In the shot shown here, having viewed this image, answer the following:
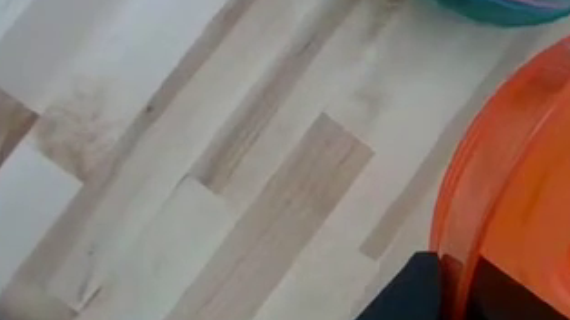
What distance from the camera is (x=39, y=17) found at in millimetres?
377

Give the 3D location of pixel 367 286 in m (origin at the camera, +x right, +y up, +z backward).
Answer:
(0.055, -0.083, -0.382)

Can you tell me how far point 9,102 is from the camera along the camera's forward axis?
0.378 m

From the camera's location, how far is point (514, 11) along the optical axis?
1.044 feet

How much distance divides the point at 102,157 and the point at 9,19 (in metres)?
0.095

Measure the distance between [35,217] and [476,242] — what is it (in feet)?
1.127

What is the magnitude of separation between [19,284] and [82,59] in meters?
0.141

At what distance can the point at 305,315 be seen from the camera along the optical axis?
382 millimetres

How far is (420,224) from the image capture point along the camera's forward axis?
0.381 metres

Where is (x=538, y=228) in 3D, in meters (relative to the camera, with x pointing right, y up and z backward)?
(0.059, -0.016, -0.129)

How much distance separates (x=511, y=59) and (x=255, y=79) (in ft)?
0.558

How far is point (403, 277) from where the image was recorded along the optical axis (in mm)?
89

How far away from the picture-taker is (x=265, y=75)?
37.9 cm

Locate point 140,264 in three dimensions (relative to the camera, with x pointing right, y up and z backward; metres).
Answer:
(-0.087, -0.065, -0.381)

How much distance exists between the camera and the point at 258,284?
1.253 ft

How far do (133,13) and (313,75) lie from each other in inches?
4.47

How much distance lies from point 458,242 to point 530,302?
2.1 centimetres

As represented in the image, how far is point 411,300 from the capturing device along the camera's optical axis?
80 millimetres
